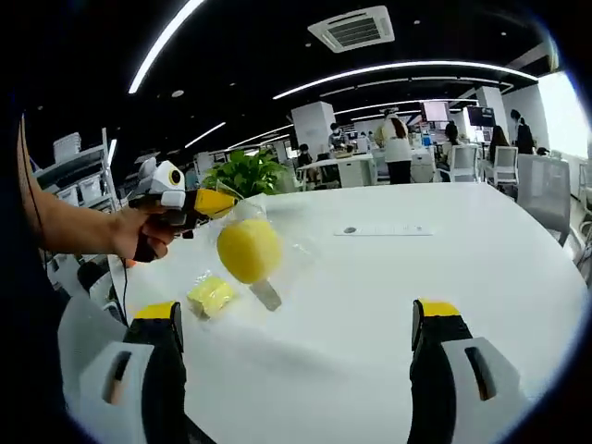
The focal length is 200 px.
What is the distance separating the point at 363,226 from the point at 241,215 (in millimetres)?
456

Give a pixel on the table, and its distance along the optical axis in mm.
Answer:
(388, 287), 316 mm

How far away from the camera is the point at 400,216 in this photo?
58.2 centimetres

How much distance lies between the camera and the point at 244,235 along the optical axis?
0.651 feet

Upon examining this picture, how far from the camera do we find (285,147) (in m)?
5.61

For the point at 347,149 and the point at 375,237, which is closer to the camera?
the point at 375,237

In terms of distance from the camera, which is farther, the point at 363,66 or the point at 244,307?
the point at 363,66

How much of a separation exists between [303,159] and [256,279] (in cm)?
473.8

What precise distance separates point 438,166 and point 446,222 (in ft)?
7.25

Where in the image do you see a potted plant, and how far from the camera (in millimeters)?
(242, 173), 749 millimeters

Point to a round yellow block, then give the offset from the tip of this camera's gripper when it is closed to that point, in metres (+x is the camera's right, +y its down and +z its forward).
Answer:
(248,250), offset (-0.062, -0.023, 0.066)

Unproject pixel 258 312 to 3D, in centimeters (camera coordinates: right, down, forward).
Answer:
(-7.4, 17.7, 33.4)

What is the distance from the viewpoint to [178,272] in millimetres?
546

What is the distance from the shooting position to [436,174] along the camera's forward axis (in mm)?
2245

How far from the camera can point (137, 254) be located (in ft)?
0.72

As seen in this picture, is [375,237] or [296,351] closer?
[296,351]

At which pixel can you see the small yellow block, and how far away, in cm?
[211,295], 34.5 cm

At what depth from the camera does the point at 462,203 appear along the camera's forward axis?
0.53 m

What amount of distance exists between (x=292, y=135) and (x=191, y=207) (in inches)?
242.65

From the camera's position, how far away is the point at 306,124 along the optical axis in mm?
5481

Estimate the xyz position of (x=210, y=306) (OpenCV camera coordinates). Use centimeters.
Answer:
(-17.6, 17.8, 33.7)
